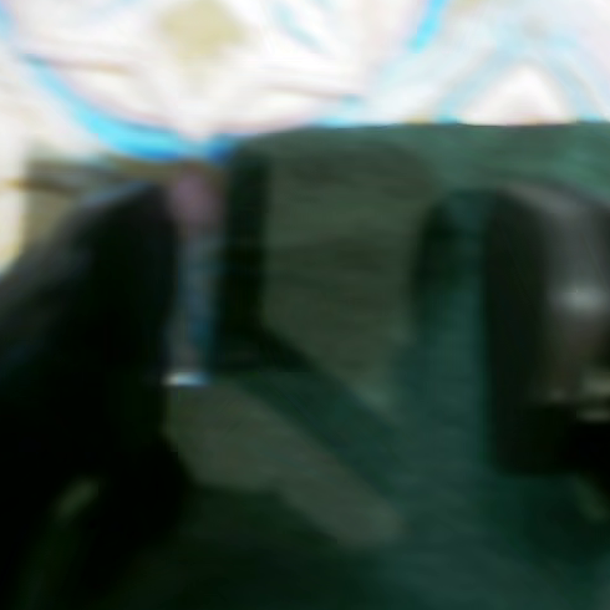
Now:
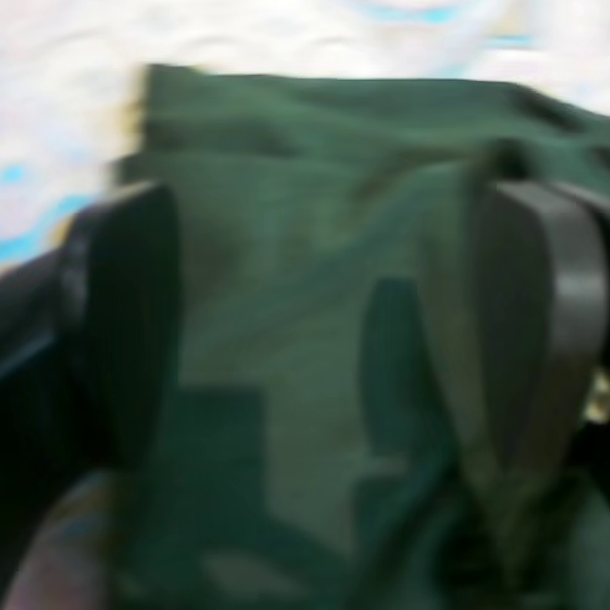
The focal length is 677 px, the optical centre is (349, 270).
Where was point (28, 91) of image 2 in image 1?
out of view
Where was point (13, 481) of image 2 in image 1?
on the gripper
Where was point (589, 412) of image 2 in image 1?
on the gripper
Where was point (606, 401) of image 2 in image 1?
on the gripper
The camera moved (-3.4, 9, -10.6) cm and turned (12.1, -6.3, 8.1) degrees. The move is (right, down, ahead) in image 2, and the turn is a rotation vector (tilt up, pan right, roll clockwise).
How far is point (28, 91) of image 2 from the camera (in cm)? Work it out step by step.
Match in image 1: out of view, so can't triangulate
Depth by eye: about 20.7 cm
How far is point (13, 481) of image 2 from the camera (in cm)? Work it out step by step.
Match in image 1: it moves with the camera, so can't triangulate
Depth by eye: about 7.7 cm
